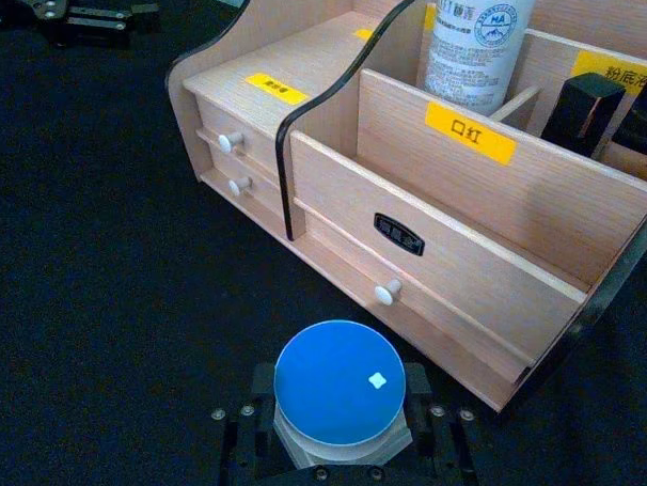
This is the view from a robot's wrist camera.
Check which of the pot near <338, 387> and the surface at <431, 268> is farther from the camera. The surface at <431, 268> is further away.
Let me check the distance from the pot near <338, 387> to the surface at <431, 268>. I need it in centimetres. Around 7.7 cm.
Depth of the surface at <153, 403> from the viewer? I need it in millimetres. The depth is 223 mm.
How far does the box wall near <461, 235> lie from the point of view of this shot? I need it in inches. Roughly 6.9 in from the viewpoint.
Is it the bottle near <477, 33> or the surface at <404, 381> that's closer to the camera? Looks like the surface at <404, 381>.
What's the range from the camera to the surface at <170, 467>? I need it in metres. It's 0.201 m away.
